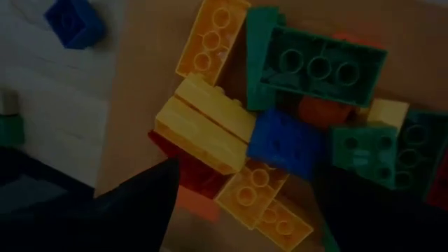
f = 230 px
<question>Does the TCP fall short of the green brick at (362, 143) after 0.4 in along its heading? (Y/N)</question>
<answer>Y.</answer>
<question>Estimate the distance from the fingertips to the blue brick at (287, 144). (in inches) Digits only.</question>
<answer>1.9</answer>
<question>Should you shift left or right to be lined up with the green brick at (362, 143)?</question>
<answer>right</answer>
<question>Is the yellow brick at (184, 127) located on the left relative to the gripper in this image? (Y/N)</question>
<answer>Y.</answer>
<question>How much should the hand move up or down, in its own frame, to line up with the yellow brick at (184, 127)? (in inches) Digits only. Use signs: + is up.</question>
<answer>0.1</answer>
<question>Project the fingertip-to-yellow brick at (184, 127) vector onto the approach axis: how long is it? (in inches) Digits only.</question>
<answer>1.8</answer>
